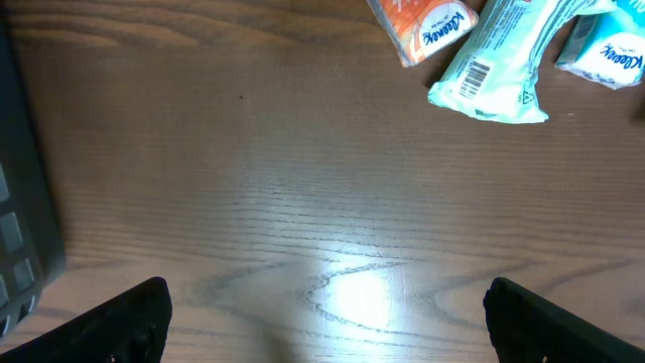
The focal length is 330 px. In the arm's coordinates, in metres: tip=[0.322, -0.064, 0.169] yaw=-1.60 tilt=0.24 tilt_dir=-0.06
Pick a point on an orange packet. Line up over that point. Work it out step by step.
Orange packet: pixel (424, 24)
Spot straight below the gripper: (322, 177)
Offset right in the picture: about 0.065 m
Offset up in the picture: about 0.109 m
Picture right, in the arm's axes = (cos(yaw), sin(yaw)) = (cos(-1.60), sin(-1.60)) = (-0.029, -1.000)
Picture up, in the arm's axes = (-sin(yaw), cos(yaw)) = (1.000, -0.029)
Move = offset right * picture right + offset up * picture up = 0.065 * (-0.029, -1.000) + 0.109 * (1.000, -0.029) = (0.107, -0.068) m
Target = tip + move = (0.322, -0.064) + (0.107, -0.068) = (0.429, -0.132) m
Distance to move = sqrt(0.107^2 + (-0.068)^2) = 0.127 m
Lined up to begin with (within 0.02 m)? 0.127 >= 0.02, so no
